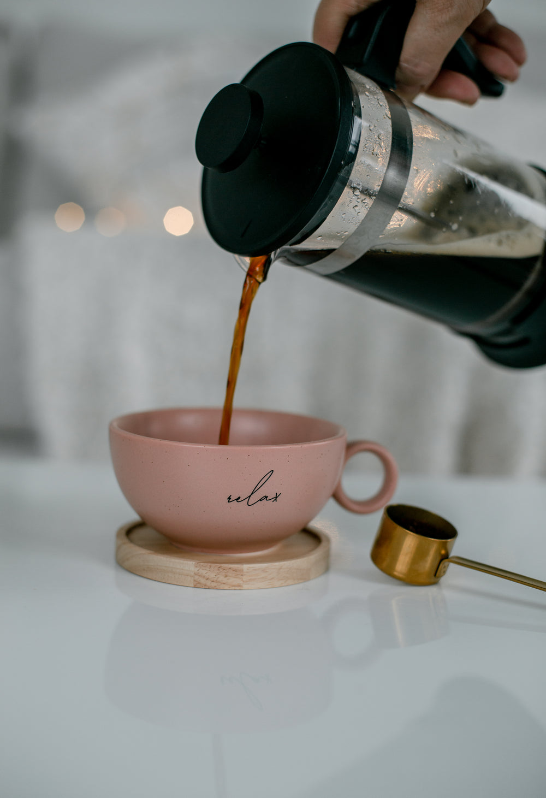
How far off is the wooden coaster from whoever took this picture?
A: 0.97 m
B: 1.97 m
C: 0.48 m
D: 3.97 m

C

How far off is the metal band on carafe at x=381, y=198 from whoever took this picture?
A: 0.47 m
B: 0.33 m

A

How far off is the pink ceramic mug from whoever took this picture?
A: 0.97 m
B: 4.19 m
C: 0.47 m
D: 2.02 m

C

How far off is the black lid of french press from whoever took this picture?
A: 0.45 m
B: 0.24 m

A

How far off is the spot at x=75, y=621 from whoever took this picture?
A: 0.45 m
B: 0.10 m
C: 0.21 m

A

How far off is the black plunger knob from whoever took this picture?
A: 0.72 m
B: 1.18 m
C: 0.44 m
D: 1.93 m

C

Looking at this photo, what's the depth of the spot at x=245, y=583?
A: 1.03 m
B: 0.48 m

B

